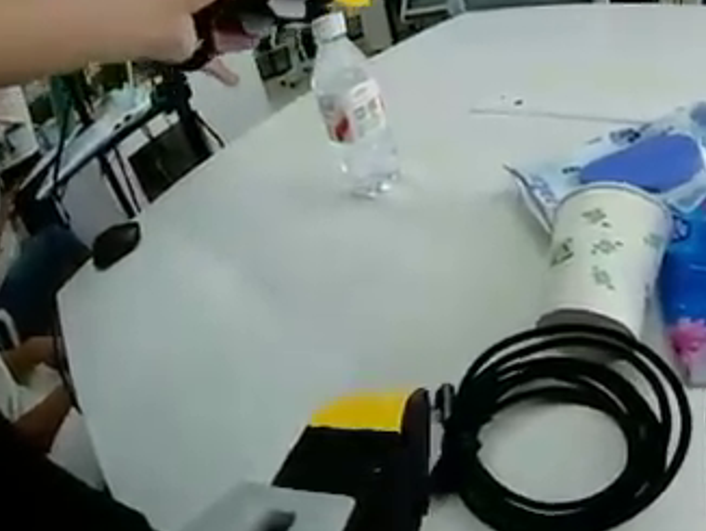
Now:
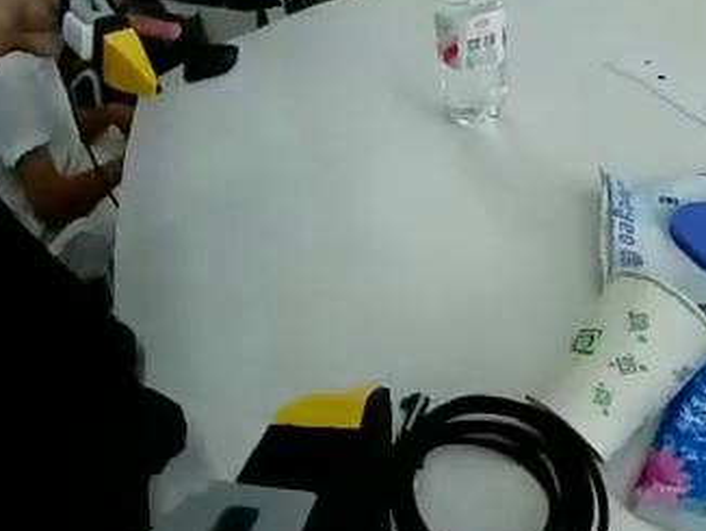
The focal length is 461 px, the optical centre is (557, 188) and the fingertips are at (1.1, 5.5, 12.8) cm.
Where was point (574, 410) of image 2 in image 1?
[584, 297]
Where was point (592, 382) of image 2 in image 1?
[585, 271]
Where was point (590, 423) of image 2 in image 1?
[603, 301]
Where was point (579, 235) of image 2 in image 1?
[508, 220]
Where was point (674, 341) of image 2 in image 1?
[632, 215]
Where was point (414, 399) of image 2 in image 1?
[442, 391]
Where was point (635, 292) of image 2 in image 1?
[580, 201]
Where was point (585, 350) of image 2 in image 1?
[565, 256]
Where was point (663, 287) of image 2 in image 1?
[602, 188]
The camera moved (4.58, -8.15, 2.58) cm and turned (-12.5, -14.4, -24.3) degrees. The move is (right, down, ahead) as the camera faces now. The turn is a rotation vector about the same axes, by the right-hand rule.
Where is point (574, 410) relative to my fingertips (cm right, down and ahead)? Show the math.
Same point in image 1: (584, 297)
Lens distortion: too large to triangulate
Estimated depth ≈ 19.1 cm
Right of the camera ≈ 0.8 cm
Down from the camera ≈ 10.0 cm
From the fingertips = (right, down, depth) - fingertips = (0.8, 10.0, 19.1) - (1.1, 5.5, 12.8) = (-0.3, 4.5, 6.3) cm
Between the fingers? no
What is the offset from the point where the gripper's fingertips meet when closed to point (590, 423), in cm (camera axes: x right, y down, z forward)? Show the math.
Same point in image 1: (603, 301)
Lens distortion: too large to triangulate
Estimated depth ≈ 18.8 cm
Right of the camera ≈ 1.5 cm
Down from the camera ≈ 10.6 cm
From the fingertips = (right, down, depth) - fingertips = (1.5, 10.6, 18.8) - (1.1, 5.5, 12.8) = (0.4, 5.1, 6.0) cm
Between the fingers? no
